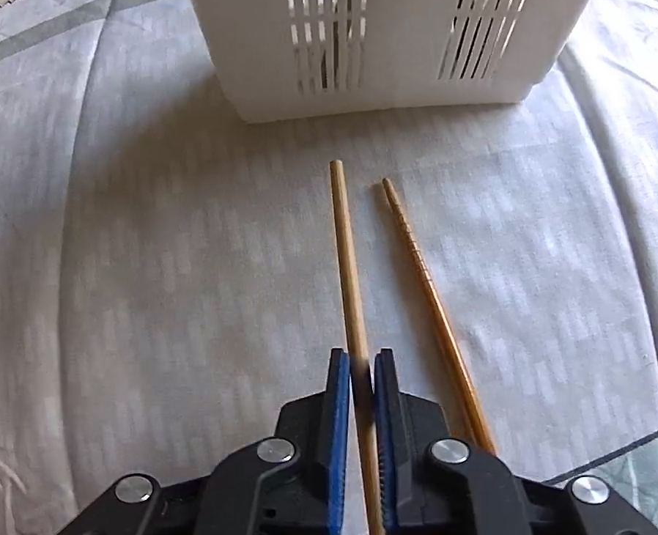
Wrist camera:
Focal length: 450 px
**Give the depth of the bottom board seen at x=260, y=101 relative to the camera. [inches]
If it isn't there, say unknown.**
unknown

